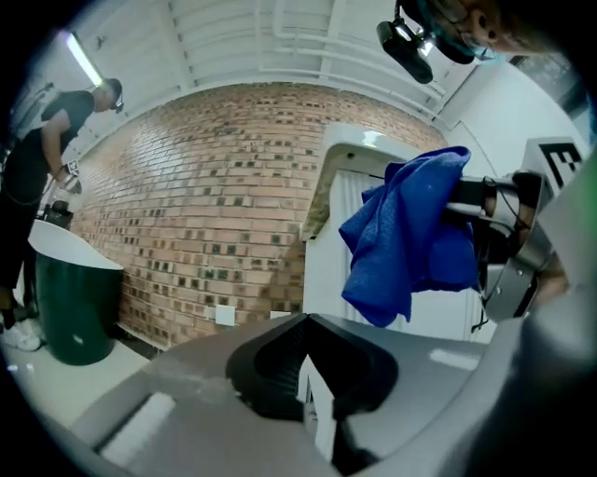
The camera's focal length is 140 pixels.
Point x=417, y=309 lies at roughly 160 millimetres from the camera.
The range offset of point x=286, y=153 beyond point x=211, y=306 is 202 millimetres.
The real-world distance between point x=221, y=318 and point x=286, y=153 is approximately 932 millimetres.
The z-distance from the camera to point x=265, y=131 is 774 millimetres.
